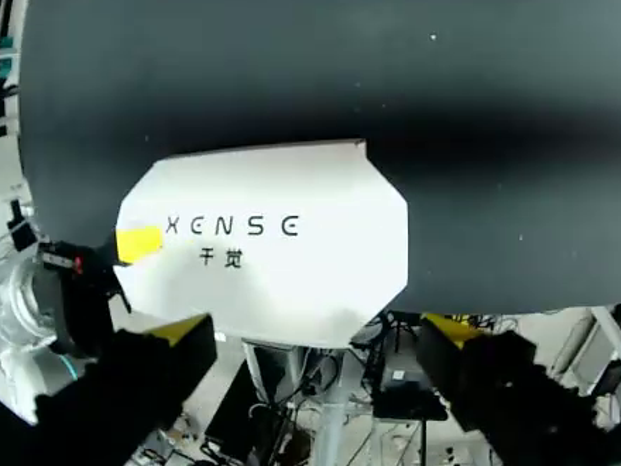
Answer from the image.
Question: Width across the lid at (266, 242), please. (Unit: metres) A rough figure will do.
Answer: 0.16

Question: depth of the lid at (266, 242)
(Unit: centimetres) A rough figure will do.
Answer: 22

